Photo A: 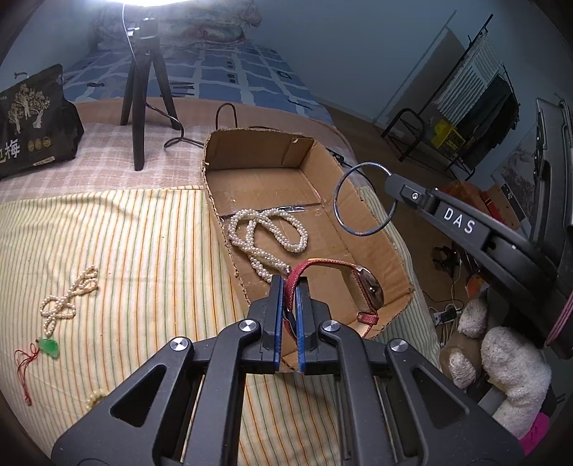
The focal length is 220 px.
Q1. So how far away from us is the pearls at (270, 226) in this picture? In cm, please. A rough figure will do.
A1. roughly 25 cm

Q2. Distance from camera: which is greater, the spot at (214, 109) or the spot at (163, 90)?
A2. the spot at (214, 109)

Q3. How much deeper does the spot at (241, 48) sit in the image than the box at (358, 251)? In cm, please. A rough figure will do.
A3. roughly 58 cm

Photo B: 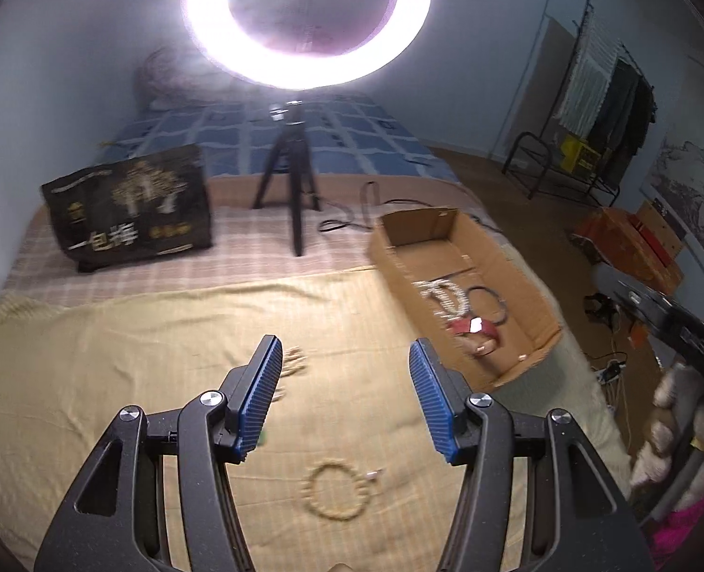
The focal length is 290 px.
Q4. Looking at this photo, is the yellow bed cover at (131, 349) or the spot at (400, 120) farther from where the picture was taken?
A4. the spot at (400, 120)

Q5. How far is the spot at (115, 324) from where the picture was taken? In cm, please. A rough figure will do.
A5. roughly 25 cm

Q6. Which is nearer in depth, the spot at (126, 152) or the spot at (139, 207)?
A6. the spot at (139, 207)

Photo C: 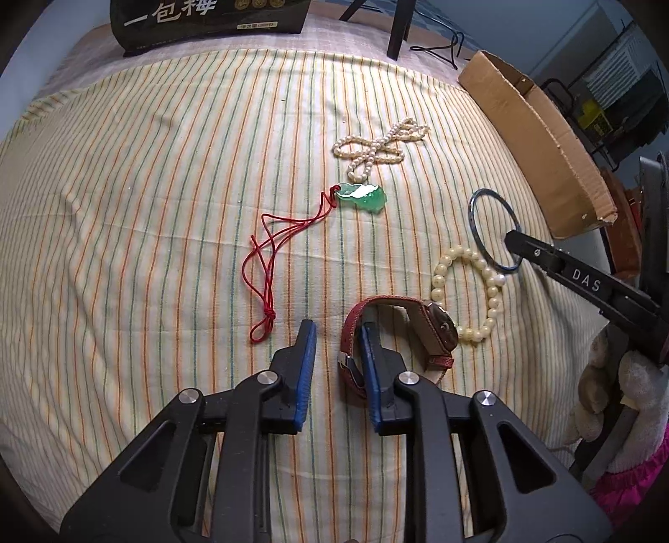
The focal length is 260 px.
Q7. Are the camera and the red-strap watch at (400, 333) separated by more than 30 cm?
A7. no

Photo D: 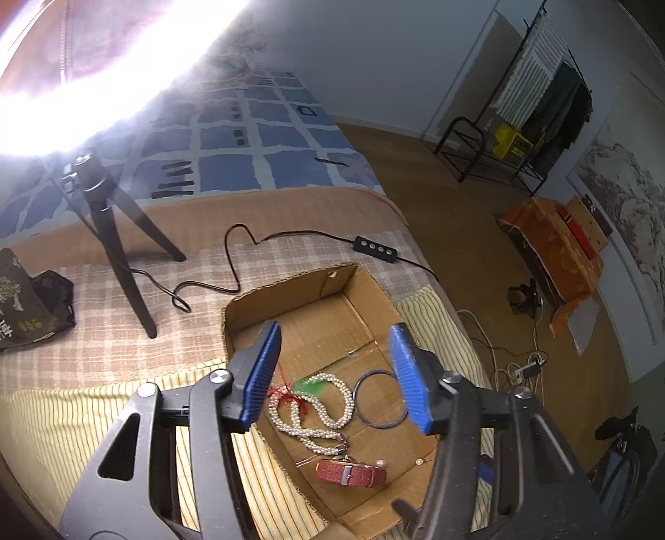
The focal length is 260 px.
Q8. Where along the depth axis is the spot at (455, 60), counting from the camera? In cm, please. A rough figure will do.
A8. roughly 123 cm

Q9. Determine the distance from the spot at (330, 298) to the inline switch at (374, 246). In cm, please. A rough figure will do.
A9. roughly 12 cm

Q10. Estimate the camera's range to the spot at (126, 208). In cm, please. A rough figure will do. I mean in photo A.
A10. roughly 20 cm

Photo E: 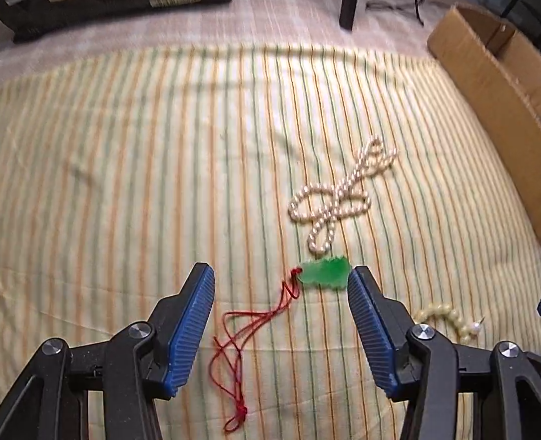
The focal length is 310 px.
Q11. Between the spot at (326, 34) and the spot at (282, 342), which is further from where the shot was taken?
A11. the spot at (326, 34)

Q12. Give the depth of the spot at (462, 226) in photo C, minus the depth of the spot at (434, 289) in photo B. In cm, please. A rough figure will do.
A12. -21 cm

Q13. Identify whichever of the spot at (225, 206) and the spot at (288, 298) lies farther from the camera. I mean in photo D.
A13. the spot at (225, 206)

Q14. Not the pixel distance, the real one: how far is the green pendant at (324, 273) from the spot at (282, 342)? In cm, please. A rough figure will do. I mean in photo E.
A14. roughly 4 cm

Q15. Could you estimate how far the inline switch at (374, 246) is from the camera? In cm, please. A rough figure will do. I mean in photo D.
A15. roughly 39 cm

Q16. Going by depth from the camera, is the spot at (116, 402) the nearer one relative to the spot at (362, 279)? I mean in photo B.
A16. yes

